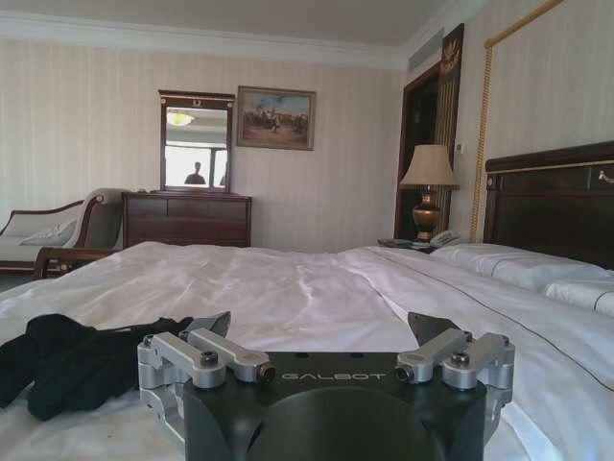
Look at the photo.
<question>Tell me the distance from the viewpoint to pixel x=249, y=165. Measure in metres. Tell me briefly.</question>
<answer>The z-distance from the camera to pixel x=249, y=165 is 3.67 m.</answer>
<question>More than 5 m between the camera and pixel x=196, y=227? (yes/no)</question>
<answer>No.</answer>
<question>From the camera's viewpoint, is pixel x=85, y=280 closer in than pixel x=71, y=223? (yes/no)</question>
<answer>Yes.</answer>
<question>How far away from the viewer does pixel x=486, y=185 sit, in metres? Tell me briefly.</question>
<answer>Pixel x=486, y=185 has a depth from the camera of 2.21 m.</answer>
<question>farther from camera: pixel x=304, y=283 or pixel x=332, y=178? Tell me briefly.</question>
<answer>As for pixel x=304, y=283 and pixel x=332, y=178, the farther away is pixel x=332, y=178.</answer>
